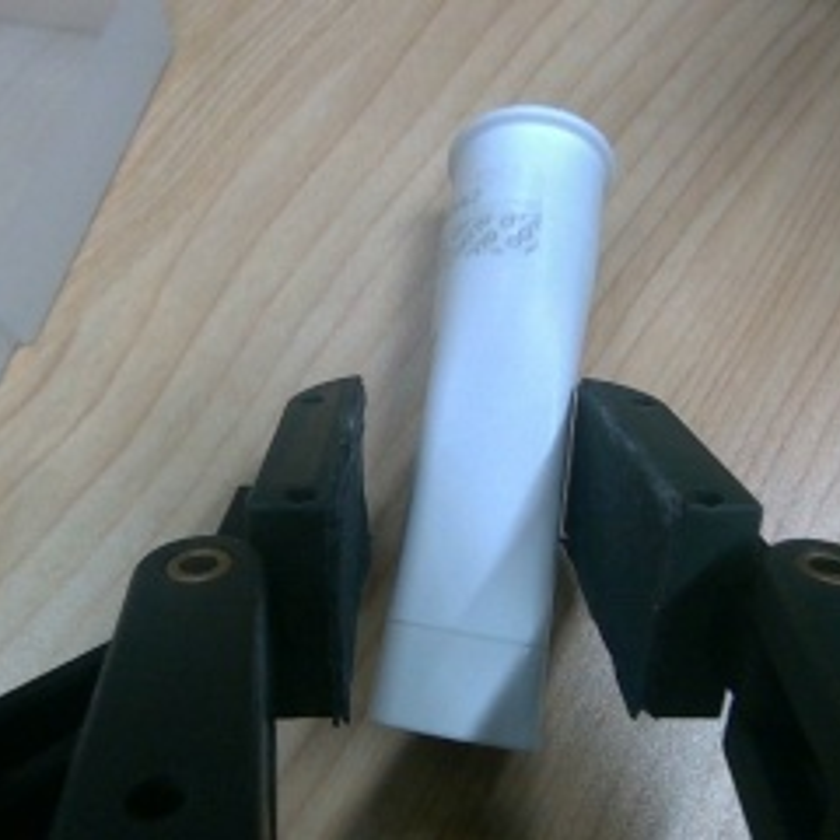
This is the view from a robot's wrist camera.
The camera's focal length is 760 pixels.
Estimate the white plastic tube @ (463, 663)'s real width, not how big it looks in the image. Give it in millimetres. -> 16 millimetres
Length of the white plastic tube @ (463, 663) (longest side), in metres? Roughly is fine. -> 0.08 metres
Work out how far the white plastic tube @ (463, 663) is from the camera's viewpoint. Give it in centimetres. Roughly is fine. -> 8 centimetres
